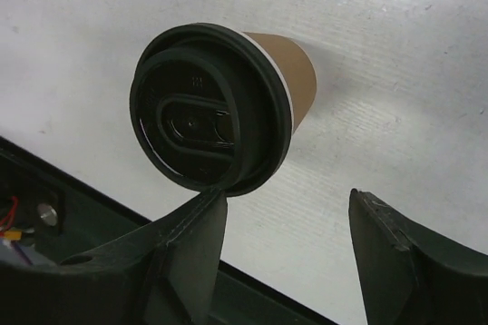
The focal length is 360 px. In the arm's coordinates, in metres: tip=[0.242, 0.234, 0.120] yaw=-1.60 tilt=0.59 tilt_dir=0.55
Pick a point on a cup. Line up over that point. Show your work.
Cup: at (218, 113)
Going straight down, the gripper lands at: (340, 103)
Gap right in the image ≈ -0.035 m
Gap up in the image ≈ 0.021 m (as if seen from straight overhead; perspective puts the point's pixel below the landing spot)
Image right, in the arm's axes = (cos(yaw), sin(yaw)) = (cos(-1.60), sin(-1.60)) = (-0.029, -1.000)
Image up, in the arm's axes = (-sin(yaw), cos(yaw)) = (1.000, -0.029)
Move = gap right × image right + gap up × image up = -0.035 × (-0.029, -1.000) + 0.021 × (1.000, -0.029) = (0.022, 0.034) m
Target = tip + move = (0.242, 0.234) + (0.022, 0.034) = (0.264, 0.268) m
Distance to move = √(0.022² + 0.034²) = 0.040 m
Lined up before moving (within 0.02 m)? 0.040 ≥ 0.02, so no
